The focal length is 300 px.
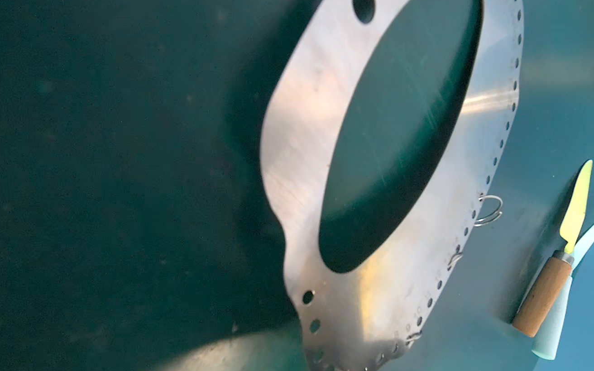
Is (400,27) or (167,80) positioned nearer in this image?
(167,80)

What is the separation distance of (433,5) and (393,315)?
11.6cm

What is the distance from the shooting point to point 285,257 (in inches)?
3.69

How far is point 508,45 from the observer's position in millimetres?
132

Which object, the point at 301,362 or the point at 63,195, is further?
the point at 301,362

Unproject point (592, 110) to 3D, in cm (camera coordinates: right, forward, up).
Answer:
(26.1, 24.1, 6.3)

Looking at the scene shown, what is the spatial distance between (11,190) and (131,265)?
0.078 feet

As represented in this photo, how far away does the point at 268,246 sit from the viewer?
0.092 metres

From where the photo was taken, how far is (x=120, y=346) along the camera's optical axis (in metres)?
0.076

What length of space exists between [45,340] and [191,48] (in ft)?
0.208

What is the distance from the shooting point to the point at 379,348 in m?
0.128

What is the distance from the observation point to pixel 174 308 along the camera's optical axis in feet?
0.265

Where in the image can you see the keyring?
(499, 212)

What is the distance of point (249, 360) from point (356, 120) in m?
0.080

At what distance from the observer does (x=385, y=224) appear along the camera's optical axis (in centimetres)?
11.7

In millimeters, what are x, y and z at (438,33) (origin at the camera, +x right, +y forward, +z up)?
(52, 109, 51)

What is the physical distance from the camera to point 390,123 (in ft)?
0.352

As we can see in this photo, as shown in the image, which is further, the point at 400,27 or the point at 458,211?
the point at 458,211
